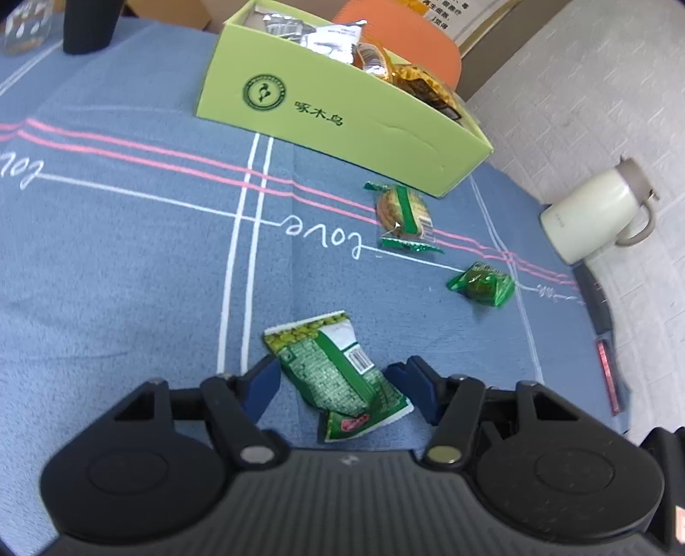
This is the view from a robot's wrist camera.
<question>Quick one: depth of pixel (389, 329)? Round it.</question>
<answer>22 centimetres</answer>
<question>Estimate the depth separation of the green box seen at (343, 128) relative to the blue tablecloth seen at (129, 257). Round it.</question>
<answer>11 centimetres</answer>
<question>I'm wondering how far the blue tablecloth seen at (129, 257) is from the green box seen at (343, 128). Round it.</question>
<answer>20 centimetres</answer>
<question>Let me know the depth of pixel (370, 332). Round it.</question>
<answer>21 centimetres</answer>
<question>Which object lies further away from the lens, pixel (607, 219) or pixel (101, 347)?</question>
<answer>pixel (607, 219)</answer>
